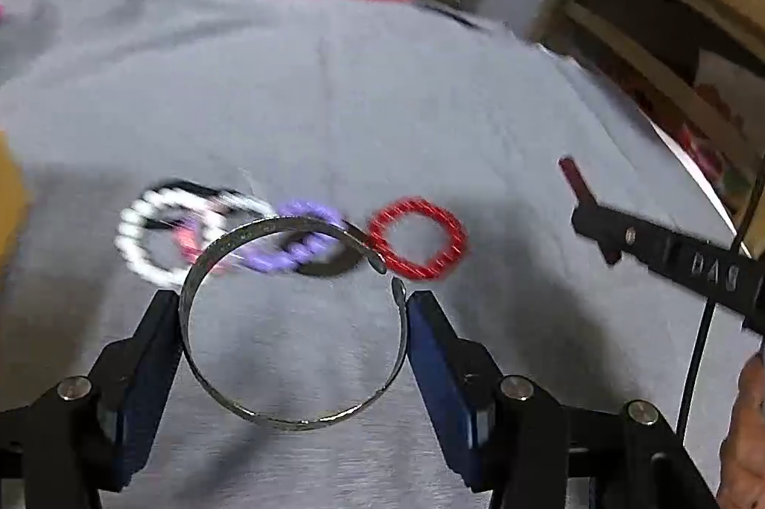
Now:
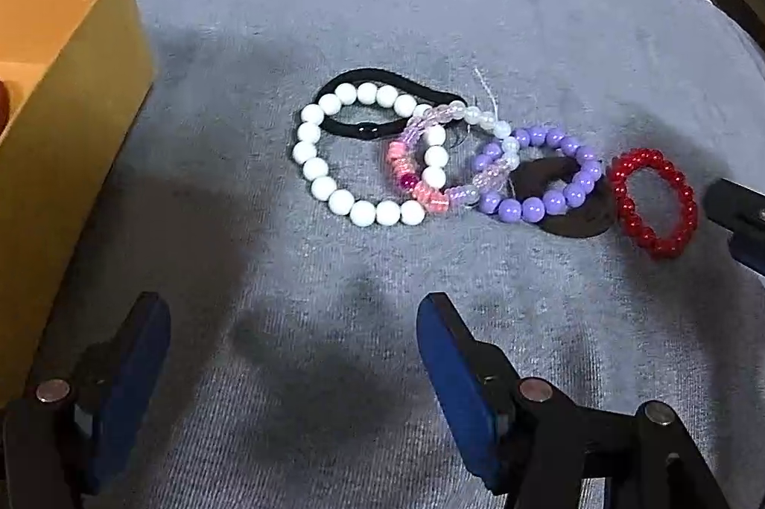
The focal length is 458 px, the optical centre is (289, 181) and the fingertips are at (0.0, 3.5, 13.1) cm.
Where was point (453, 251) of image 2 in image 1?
[226, 299]
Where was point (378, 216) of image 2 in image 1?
[172, 279]
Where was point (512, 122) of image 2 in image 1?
[277, 201]
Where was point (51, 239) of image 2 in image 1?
out of view
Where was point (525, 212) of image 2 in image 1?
[279, 264]
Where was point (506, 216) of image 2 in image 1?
[267, 270]
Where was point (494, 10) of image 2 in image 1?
[289, 111]
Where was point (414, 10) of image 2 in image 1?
[220, 125]
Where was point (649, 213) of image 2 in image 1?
[411, 248]
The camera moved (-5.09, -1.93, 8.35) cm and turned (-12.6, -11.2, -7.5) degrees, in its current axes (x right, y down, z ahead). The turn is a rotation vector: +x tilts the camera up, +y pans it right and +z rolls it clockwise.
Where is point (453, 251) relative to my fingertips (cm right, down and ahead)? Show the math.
In image 1: (226, 299)
Lens distortion: too large to triangulate
Depth ≈ 15.9 cm
Right of the camera ≈ 6.0 cm
Down from the camera ≈ 2.6 cm
From the fingertips = (right, down, depth) - fingertips = (6.0, 2.6, 15.9) - (0.0, 3.5, 13.1) = (6.0, -0.9, 2.8) cm
Between the fingers? no
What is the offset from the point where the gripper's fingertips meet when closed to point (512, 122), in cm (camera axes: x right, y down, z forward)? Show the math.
In image 1: (277, 201)
Lens distortion: too large to triangulate
Depth ≈ 19.7 cm
Right of the camera ≈ 10.6 cm
Down from the camera ≈ -2.8 cm
From the fingertips = (right, down, depth) - fingertips = (10.6, -2.8, 19.7) - (0.0, 3.5, 13.1) = (10.6, -6.3, 6.6) cm
Between the fingers? no
